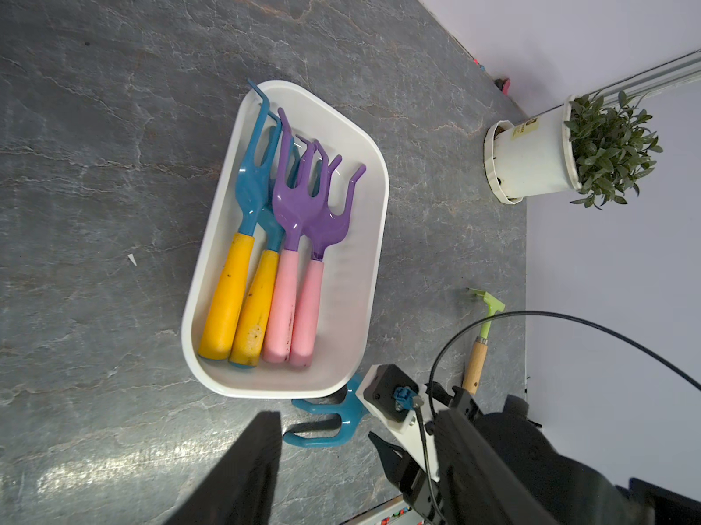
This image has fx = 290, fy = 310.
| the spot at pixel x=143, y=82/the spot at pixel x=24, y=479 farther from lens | The spot at pixel x=143, y=82. |
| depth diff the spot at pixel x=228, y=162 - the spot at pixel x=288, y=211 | -57 mm. |
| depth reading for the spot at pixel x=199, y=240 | 263 mm. |
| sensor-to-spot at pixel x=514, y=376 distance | 627 mm. |
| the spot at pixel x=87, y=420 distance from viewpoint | 214 mm. |
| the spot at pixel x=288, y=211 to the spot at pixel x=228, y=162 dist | 70 mm. |
